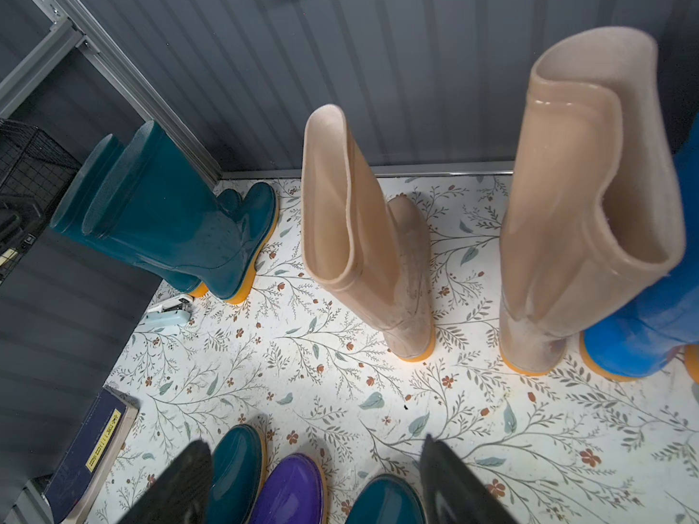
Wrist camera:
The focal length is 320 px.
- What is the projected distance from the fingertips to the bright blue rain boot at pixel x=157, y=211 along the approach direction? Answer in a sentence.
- The bright blue rain boot at pixel x=157, y=211 lies ahead of the gripper tips, along the gripper axis, by 355 mm.
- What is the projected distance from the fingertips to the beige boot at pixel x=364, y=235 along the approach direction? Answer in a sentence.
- The beige boot at pixel x=364, y=235 lies ahead of the gripper tips, along the gripper axis, by 145 mm.
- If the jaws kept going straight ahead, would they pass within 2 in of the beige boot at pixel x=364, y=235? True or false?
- true
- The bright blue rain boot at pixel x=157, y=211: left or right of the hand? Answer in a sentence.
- In the photo, the bright blue rain boot at pixel x=157, y=211 is found to the left of the gripper.
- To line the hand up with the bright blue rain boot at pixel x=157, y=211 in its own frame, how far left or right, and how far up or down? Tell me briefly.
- Go 220 mm to the left and 34 mm down.
